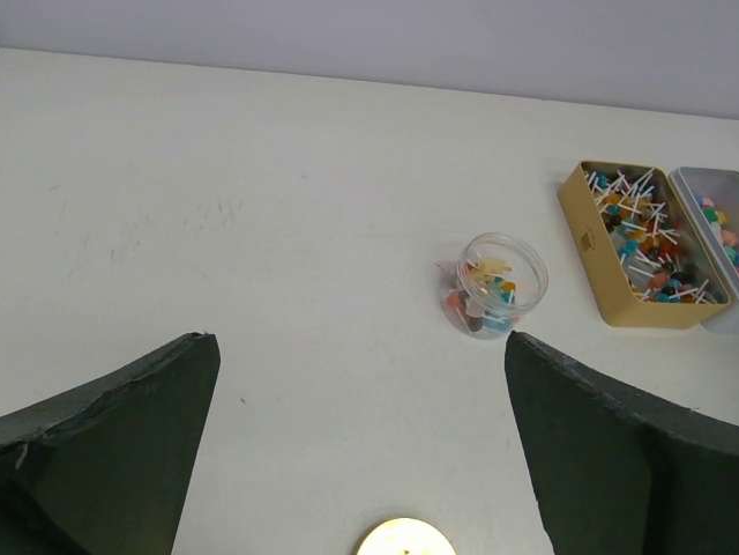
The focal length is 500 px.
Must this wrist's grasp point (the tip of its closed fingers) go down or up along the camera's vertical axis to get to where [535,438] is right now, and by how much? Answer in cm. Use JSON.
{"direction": "down", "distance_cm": 2.0}

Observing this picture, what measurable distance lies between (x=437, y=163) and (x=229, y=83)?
275 millimetres

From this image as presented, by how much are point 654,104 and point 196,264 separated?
0.697 m

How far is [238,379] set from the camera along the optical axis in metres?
0.418

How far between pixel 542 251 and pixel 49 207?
50.9cm

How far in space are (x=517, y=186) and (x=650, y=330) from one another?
21.8cm

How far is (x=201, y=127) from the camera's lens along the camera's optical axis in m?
0.568

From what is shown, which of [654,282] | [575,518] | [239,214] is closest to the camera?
[575,518]

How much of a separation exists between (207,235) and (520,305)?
302 millimetres

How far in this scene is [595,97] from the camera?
2.392ft

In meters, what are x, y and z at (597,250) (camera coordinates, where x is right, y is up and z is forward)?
(0.243, 0.029, 0.536)

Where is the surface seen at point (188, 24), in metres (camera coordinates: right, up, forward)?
(-0.212, 0.296, 0.583)

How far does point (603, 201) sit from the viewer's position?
586 millimetres

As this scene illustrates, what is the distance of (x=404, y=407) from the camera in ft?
1.415

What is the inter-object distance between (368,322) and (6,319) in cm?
30.8

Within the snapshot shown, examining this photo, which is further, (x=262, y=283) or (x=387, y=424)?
(x=262, y=283)

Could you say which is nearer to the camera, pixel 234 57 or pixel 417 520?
pixel 417 520

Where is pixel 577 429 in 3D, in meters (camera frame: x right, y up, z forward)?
(0.041, -0.030, 0.098)

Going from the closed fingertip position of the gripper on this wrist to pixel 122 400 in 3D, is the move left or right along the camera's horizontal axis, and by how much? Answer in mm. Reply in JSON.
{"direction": "left", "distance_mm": 43}

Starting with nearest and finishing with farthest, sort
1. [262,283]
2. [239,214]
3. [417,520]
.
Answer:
1. [417,520]
2. [262,283]
3. [239,214]

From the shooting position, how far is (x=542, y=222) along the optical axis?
584 mm

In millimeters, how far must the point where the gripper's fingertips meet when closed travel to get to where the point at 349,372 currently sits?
297

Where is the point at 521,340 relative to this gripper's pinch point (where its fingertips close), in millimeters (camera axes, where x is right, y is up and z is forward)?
(44, 3, -14)

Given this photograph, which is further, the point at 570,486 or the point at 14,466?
the point at 570,486

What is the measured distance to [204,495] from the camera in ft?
1.200

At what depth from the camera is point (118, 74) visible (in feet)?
1.946

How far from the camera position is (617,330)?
52.0cm
